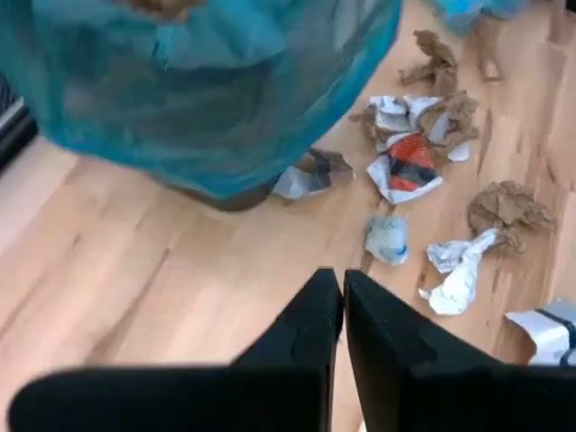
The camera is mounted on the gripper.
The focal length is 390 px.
(1) How much farther forward along the gripper's axis is the white scrap seen at (454, 256) than the fingertips (cm)? Roughly is fine.
Solution: 24 centimeters
(2) I'm trying to aim at the bag seen at (201, 97) — tell me the sideways and up/down shift. Report lengths in cm. Roughly is fine.
Solution: Left by 6 centimeters, up by 5 centimeters
(3) How far do I need to slide sideways to line up with the white scrap seen at (454, 256) (cm)? Roughly is fine.
Solution: Right by 13 centimeters
(4) If we only count the gripper's forward direction, how far is the bag seen at (201, 97) from the fingertips (cm)? Roughly is fine.
Solution: 8 centimeters
